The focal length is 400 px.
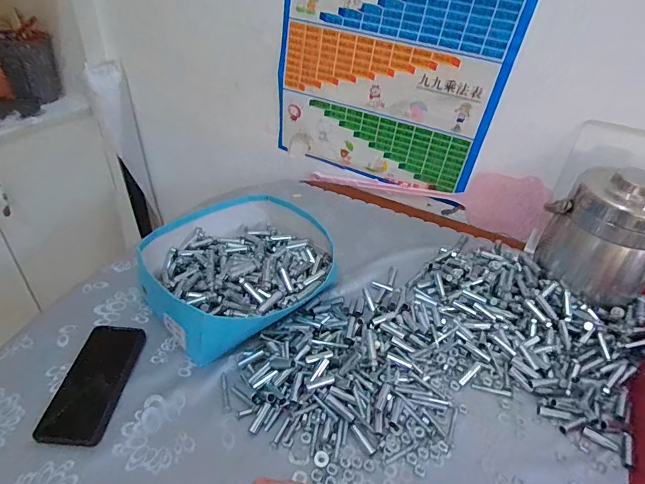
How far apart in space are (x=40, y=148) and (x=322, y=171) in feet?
2.542

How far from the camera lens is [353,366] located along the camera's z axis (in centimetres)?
53.8

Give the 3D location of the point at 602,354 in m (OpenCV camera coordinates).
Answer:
(0.412, 0.166, 0.608)

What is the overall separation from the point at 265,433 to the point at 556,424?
0.376 metres

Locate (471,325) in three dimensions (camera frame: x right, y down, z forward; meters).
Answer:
(0.231, 0.130, 0.637)

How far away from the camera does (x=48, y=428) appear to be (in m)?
0.466

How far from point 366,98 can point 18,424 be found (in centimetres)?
79.4

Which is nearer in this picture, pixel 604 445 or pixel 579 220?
pixel 604 445

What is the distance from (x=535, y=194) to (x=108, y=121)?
1.165m

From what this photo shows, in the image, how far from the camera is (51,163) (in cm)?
110.8

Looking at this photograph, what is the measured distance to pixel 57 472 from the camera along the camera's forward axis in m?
0.439

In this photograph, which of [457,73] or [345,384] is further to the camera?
[457,73]

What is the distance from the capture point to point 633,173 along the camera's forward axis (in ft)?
1.993

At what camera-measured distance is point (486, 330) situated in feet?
2.062

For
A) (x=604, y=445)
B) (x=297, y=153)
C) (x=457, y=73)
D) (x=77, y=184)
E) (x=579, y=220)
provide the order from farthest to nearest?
(x=77, y=184) → (x=297, y=153) → (x=457, y=73) → (x=579, y=220) → (x=604, y=445)

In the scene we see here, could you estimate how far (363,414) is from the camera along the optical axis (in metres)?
0.507

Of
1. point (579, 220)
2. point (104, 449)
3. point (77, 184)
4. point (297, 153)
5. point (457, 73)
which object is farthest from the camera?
point (77, 184)

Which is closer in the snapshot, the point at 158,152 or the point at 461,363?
the point at 461,363

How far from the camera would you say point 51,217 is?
1.162 metres

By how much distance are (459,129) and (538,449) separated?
56.3 cm

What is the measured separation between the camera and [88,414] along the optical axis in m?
0.485

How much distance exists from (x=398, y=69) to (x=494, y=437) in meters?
0.655

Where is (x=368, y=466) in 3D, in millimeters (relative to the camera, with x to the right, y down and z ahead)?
(53, 263, 473)
